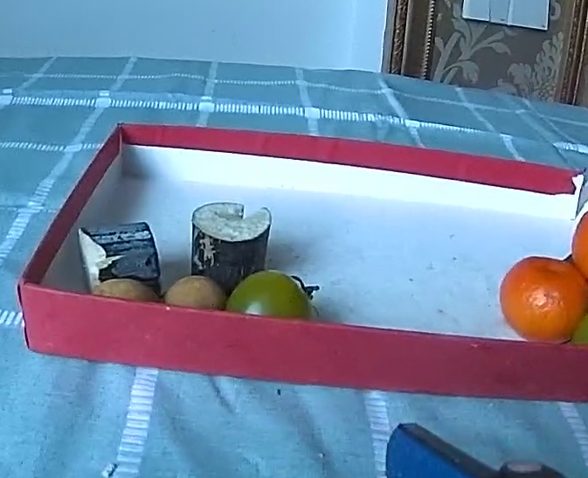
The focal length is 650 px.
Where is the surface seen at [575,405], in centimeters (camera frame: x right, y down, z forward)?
(12.9, 7.1, 26.6)

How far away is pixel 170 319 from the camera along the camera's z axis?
0.775 ft

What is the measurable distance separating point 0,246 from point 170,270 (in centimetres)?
9.6

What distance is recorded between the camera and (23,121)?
19.66 inches

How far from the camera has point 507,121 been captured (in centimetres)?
64.4

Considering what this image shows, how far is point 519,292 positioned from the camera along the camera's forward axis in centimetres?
29.6

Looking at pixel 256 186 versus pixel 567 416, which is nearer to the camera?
pixel 567 416

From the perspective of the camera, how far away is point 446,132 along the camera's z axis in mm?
582

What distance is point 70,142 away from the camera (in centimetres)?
46.4

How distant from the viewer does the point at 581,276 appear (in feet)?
0.973

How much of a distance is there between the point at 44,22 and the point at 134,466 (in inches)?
31.03

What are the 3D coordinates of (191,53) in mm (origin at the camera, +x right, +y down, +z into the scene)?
(-143, -273, 922)

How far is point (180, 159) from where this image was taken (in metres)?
0.405

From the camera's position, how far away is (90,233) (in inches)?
10.52

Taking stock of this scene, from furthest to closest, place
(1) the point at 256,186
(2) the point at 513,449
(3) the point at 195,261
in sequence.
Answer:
(1) the point at 256,186 → (3) the point at 195,261 → (2) the point at 513,449

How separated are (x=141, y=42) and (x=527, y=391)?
0.785m

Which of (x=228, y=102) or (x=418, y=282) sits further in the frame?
(x=228, y=102)

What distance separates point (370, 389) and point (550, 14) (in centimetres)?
96.2

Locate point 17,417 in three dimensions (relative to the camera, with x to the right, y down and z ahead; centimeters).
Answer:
(-10.1, 6.6, 21.8)

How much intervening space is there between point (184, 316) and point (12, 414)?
0.246ft

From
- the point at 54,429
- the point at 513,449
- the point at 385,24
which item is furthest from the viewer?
the point at 385,24

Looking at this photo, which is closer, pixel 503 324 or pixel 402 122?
pixel 503 324

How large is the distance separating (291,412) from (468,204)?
0.230m
